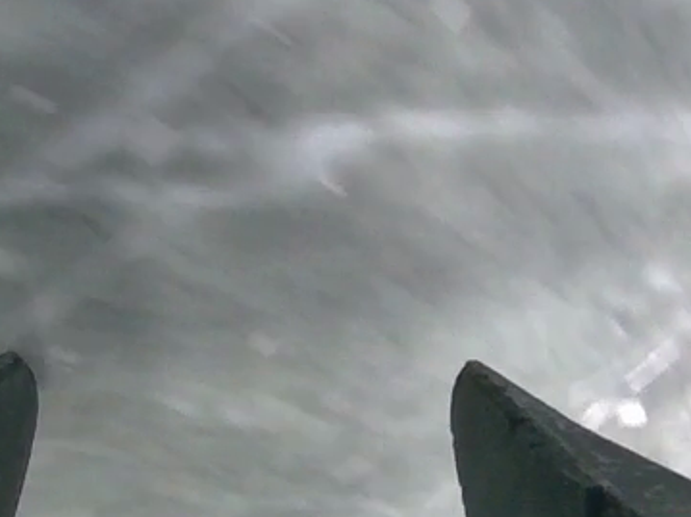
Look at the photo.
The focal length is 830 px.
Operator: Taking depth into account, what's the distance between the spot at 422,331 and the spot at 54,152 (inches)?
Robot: 3
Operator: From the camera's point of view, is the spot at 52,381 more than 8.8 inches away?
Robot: no
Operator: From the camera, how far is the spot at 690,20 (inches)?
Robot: 6
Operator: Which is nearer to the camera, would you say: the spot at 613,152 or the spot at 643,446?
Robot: spot at 613,152
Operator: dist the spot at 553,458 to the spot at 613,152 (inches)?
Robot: 3
